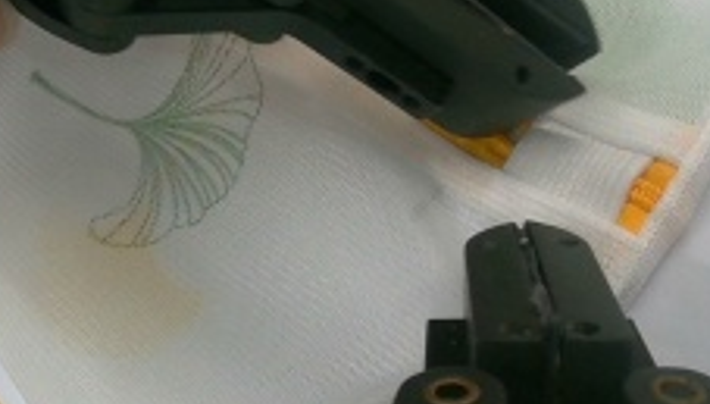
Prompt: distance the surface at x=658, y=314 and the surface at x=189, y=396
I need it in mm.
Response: Around 90 mm

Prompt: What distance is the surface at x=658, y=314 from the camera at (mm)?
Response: Around 97 mm

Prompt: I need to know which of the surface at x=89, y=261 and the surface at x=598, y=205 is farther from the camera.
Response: The surface at x=89, y=261

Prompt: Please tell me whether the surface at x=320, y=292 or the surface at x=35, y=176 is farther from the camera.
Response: The surface at x=35, y=176

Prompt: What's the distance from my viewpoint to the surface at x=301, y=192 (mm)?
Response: Around 140 mm

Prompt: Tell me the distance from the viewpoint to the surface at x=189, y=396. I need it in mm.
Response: Around 137 mm

